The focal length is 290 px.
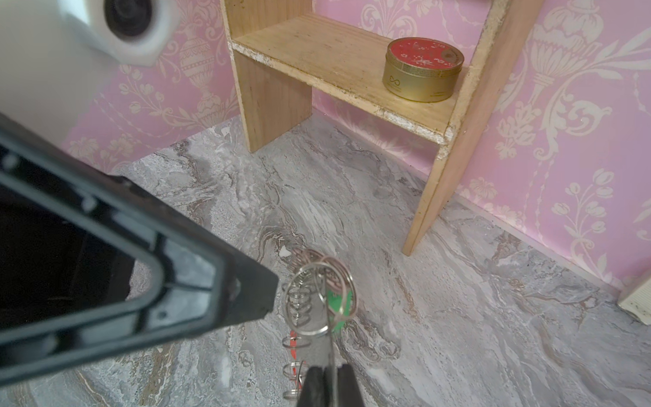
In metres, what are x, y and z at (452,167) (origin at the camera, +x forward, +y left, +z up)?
(0.408, -0.176, 0.047)

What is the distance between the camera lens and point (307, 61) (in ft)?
1.478

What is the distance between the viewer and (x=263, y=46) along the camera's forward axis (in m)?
0.481

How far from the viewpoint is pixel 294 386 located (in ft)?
1.158

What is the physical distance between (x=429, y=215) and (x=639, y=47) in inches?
11.60

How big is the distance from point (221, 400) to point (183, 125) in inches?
23.72

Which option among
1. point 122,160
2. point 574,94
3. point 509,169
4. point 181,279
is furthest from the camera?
point 122,160

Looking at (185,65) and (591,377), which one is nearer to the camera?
(591,377)

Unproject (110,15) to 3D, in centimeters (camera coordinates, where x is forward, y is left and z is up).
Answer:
(10.3, 7.3, 6.0)

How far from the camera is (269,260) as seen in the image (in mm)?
470

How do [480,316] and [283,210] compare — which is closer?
[480,316]

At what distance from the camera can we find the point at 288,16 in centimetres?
56.2

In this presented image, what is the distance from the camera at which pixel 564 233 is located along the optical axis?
0.492 metres

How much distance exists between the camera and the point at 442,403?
34.5cm

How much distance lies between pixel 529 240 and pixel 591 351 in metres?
0.177

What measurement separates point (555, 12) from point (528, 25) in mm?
53

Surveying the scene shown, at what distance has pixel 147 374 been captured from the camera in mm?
357
